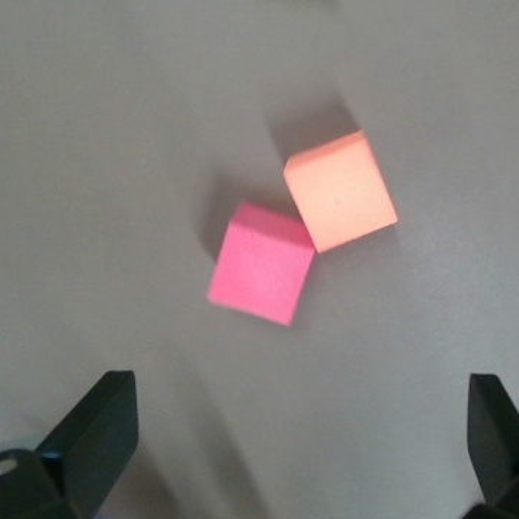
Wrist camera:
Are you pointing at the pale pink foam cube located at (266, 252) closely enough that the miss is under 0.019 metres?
no

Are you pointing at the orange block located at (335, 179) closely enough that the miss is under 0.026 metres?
no

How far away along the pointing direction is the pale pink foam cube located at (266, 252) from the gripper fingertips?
0.228 metres

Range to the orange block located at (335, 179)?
0.381 metres

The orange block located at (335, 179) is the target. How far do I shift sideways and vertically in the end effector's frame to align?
right 0.008 metres, up 0.052 metres

